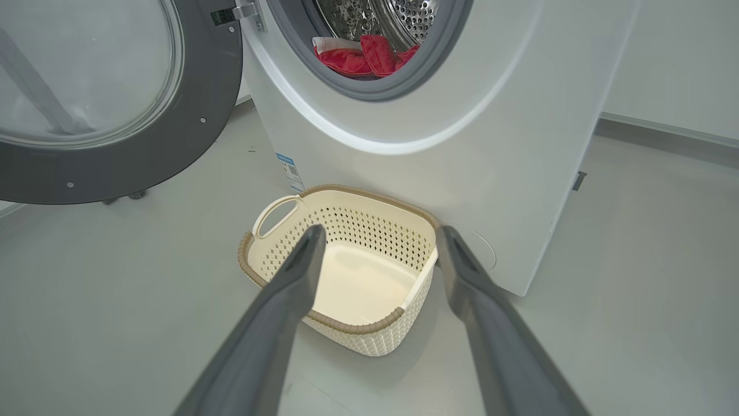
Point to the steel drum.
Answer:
(405, 11)

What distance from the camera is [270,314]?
7.2cm

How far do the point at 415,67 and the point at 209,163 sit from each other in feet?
2.815

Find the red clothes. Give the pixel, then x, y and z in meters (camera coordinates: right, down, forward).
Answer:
[358,58], at (-0.017, -0.259, 0.427)

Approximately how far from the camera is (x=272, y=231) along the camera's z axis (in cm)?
46.3

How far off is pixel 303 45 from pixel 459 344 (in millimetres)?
508

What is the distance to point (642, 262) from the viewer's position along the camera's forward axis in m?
0.462

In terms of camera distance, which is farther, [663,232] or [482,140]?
[663,232]

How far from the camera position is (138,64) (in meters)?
0.356

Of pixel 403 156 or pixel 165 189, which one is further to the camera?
pixel 165 189

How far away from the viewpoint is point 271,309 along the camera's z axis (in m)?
0.073

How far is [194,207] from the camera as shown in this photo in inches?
30.02

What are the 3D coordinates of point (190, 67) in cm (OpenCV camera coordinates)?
(-24.9, -22.5, 38.5)

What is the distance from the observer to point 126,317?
0.517 meters

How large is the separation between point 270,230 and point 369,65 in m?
0.296

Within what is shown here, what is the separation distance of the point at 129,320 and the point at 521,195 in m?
0.683

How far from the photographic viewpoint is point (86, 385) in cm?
42.7

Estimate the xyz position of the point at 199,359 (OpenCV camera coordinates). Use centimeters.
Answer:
(-27.0, 20.7, 44.1)
